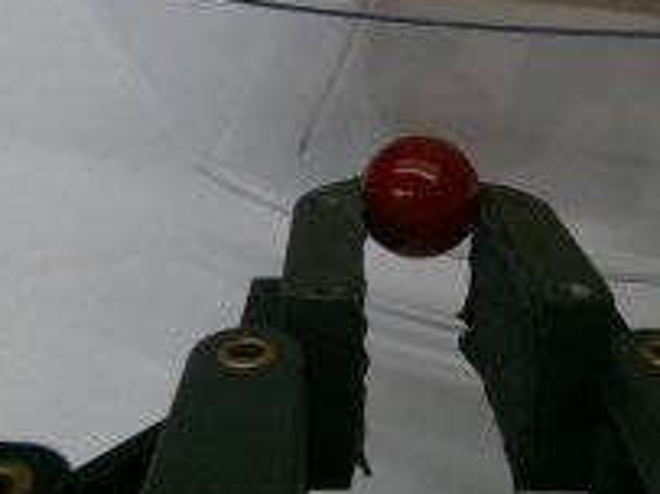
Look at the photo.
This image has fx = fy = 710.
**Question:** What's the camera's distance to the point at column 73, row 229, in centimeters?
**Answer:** Depth: 18.6 centimeters.

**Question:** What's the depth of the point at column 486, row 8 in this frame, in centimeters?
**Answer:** 19.1 centimeters.

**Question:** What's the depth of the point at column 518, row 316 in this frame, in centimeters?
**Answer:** Estimated at 7.8 centimeters.

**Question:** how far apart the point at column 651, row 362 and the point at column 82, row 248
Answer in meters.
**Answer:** Roughly 0.148 meters in a straight line.

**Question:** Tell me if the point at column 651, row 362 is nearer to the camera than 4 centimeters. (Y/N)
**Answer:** N

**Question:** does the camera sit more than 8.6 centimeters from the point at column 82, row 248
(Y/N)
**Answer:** Y

